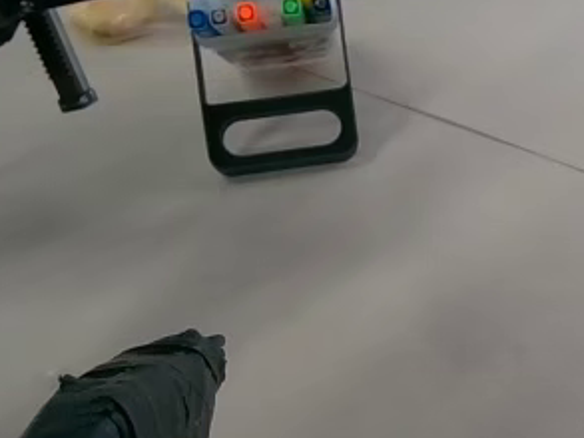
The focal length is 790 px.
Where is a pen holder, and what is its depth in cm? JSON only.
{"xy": [264, 16], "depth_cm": 38.2}
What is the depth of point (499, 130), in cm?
42.4
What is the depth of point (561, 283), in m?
0.32
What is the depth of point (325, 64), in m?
0.42
